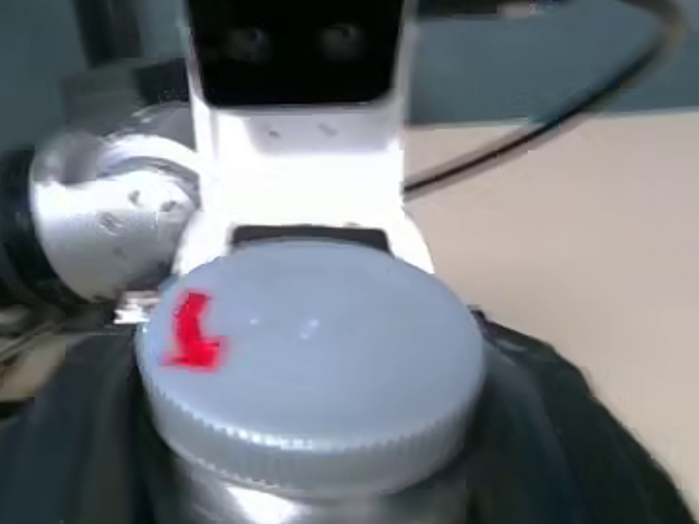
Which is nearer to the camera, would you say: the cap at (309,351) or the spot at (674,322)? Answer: the cap at (309,351)
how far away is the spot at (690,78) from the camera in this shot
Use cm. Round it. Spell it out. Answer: one hundred forty centimetres
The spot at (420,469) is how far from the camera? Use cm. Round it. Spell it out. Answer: ten centimetres
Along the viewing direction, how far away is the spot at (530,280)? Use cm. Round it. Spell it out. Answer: forty-nine centimetres
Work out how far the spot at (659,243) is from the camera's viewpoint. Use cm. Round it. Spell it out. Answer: fifty-three centimetres
